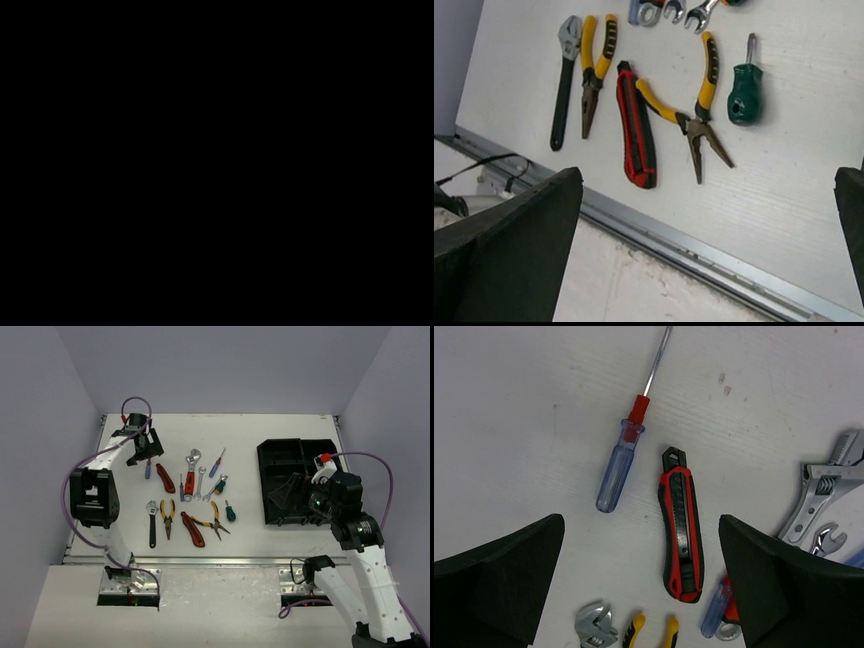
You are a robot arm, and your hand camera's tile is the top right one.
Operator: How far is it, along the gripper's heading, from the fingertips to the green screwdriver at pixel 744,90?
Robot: That'd be 20.3 cm.
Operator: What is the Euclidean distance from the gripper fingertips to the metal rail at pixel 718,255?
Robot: roughly 30.6 cm
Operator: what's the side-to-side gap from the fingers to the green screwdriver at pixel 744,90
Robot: 3.5 cm right, more or less.
